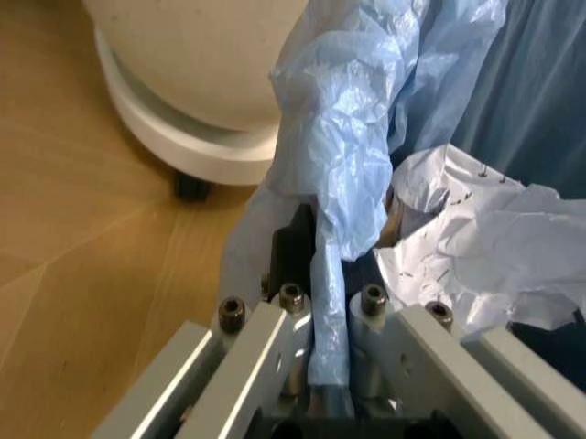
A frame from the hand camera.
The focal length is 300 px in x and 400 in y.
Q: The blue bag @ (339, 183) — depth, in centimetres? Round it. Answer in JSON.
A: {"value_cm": 10}
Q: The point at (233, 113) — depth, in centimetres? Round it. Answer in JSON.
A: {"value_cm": 32}
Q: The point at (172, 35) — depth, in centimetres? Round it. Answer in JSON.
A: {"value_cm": 26}
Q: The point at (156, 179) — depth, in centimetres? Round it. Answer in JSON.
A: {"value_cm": 45}
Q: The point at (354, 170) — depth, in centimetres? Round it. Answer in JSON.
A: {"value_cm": 11}
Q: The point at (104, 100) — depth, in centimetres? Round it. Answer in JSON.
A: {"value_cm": 48}
